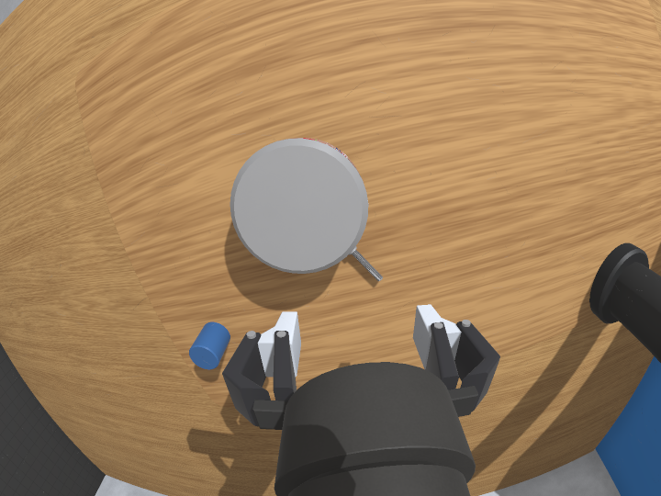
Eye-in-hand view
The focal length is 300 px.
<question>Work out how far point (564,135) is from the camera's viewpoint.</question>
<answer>18.0 centimeters</answer>
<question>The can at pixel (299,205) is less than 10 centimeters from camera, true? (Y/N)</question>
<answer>N</answer>
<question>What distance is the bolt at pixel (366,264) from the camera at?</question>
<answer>21.9 centimeters</answer>
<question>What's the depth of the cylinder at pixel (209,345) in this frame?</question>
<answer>22.2 centimeters</answer>
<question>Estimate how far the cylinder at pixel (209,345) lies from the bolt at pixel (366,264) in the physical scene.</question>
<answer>14.0 centimeters</answer>
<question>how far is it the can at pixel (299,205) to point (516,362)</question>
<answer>27.7 centimeters</answer>
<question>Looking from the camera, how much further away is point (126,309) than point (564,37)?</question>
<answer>10.5 centimeters</answer>
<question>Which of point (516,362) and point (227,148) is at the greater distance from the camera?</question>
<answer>point (516,362)</answer>
